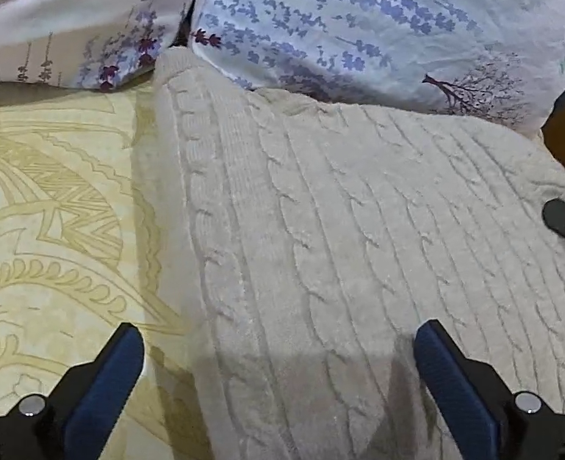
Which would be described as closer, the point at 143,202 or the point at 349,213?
the point at 349,213

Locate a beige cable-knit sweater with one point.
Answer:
(374, 227)

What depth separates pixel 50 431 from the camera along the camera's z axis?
63 millimetres

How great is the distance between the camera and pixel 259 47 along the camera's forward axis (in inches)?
7.75

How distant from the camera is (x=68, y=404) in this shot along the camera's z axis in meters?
0.069

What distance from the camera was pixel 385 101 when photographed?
9.41 inches

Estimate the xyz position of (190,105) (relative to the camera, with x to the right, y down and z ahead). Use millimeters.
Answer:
(-40, -53, 152)

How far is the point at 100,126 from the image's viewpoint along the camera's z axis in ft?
0.583

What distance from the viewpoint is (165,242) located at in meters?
0.161

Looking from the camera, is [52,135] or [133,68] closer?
[52,135]

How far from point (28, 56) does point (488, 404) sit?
23.3 cm

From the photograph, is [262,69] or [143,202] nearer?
[143,202]

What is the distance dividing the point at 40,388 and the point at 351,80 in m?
0.230

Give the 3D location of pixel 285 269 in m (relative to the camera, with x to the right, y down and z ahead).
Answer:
(0.001, 0.013, 0.122)

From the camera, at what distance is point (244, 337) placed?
0.106m

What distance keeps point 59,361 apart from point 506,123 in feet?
1.186

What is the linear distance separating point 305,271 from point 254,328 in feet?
0.090

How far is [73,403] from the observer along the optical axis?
0.069 meters
